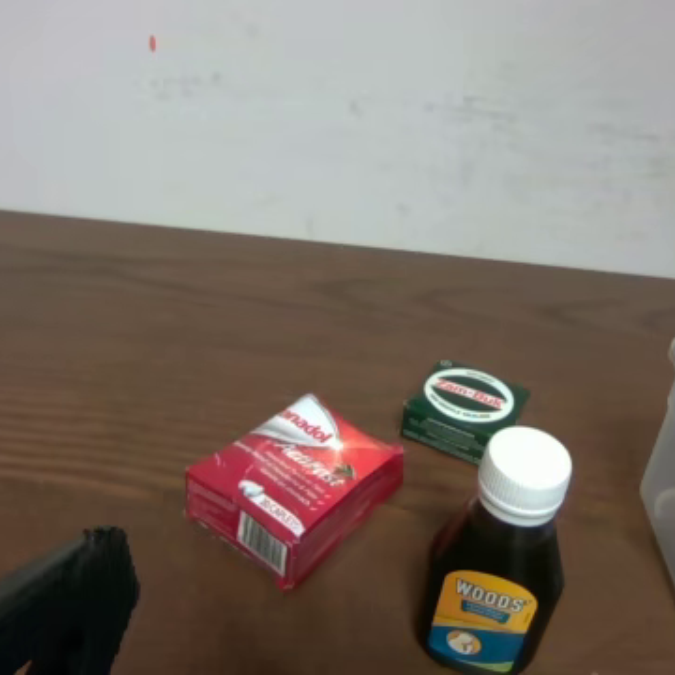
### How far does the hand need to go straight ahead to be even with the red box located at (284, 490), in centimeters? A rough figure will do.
15

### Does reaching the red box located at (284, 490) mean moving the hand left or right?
left

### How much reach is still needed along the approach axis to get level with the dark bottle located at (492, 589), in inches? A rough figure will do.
3

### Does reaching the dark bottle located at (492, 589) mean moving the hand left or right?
right

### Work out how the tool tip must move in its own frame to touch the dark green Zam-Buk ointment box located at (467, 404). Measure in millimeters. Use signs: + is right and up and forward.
(36, -127, 245)

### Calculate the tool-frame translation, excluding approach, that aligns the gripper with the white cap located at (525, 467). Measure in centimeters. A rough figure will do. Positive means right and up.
(4, -6)

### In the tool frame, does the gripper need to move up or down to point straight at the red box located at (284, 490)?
down

